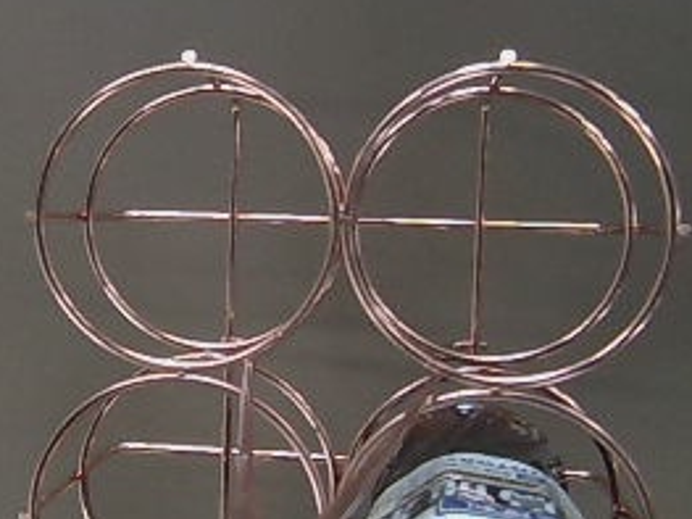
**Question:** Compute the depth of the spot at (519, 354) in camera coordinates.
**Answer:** about 20.4 in

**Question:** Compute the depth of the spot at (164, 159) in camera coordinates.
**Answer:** about 20.6 in

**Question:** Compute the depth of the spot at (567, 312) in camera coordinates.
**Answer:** about 20.7 in

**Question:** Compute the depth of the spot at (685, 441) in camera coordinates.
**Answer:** about 20.7 in

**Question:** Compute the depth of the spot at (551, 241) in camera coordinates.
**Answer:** about 20.8 in

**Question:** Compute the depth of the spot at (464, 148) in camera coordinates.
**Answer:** about 20.8 in

